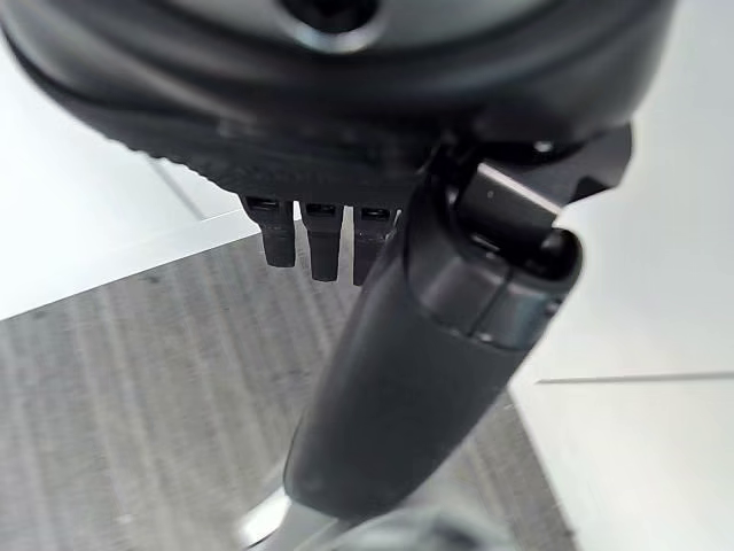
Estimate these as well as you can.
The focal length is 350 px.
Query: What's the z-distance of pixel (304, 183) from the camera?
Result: Maybe 7.0 cm.
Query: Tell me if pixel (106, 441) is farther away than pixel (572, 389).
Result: yes
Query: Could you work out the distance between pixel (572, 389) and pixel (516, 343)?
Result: Somewhere around 46.3 cm.
